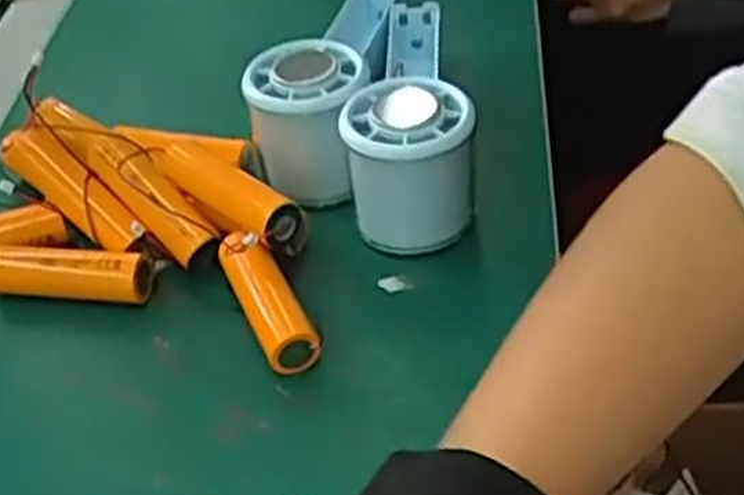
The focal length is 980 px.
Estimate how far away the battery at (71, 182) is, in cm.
44.6
